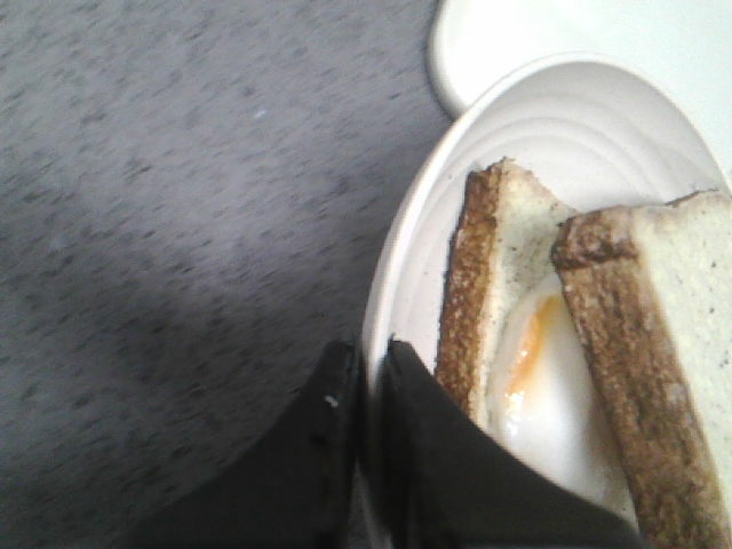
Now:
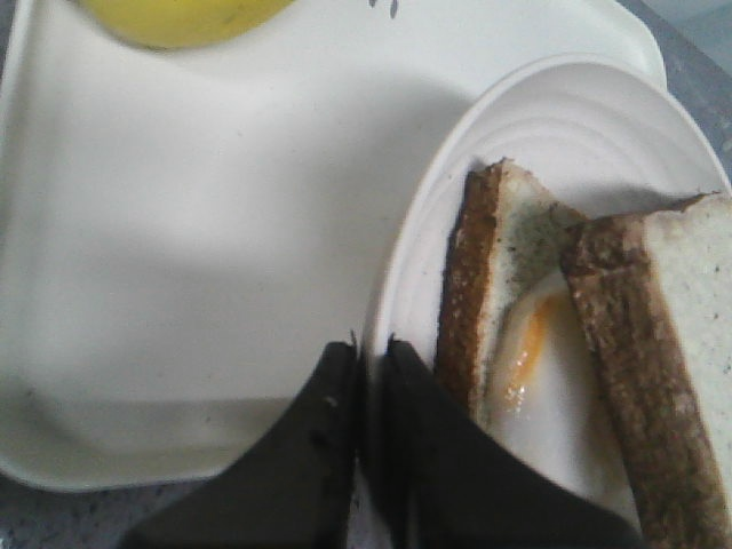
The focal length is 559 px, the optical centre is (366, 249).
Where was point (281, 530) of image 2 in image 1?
on the gripper
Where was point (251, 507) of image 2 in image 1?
on the gripper
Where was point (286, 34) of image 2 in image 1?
out of view
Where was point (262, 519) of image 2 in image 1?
on the gripper
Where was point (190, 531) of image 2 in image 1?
on the gripper
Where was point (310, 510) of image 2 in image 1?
on the gripper
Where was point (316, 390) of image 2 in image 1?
on the gripper
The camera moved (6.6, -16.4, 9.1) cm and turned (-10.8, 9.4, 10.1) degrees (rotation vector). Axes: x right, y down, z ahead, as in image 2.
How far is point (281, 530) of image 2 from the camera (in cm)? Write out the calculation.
In image 1: it moves with the camera, so can't triangulate
Depth by eye ≈ 5.9 cm
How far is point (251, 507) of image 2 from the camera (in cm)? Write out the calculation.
In image 1: it moves with the camera, so can't triangulate
Depth by eye ≈ 6.3 cm
